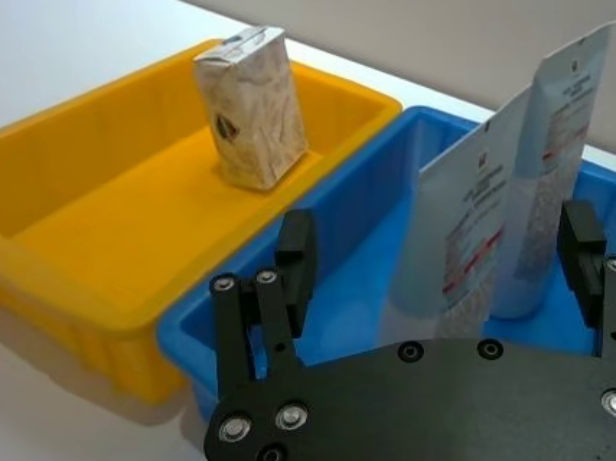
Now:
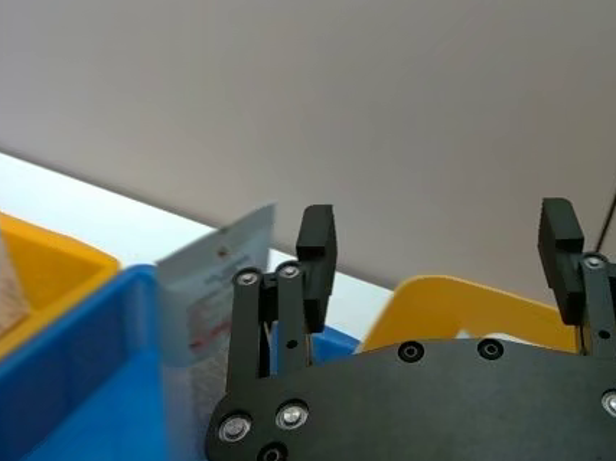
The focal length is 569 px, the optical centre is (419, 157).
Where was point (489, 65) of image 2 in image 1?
out of view
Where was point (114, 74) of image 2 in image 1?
out of view
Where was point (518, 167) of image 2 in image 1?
out of view
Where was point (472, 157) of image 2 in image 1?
out of view
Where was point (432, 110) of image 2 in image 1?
out of view
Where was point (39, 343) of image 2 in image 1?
[354, 164]
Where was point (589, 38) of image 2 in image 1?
out of view
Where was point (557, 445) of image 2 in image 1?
on the gripper
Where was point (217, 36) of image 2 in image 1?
out of view
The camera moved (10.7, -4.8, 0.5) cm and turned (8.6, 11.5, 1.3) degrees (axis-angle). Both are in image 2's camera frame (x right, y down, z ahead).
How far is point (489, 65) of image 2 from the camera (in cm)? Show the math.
Same point in image 1: out of view, so can't triangulate
Depth by eye ~ 41.5 cm
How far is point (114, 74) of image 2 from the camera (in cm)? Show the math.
Same point in image 1: out of view, so can't triangulate
Depth by eye ~ 51.8 cm
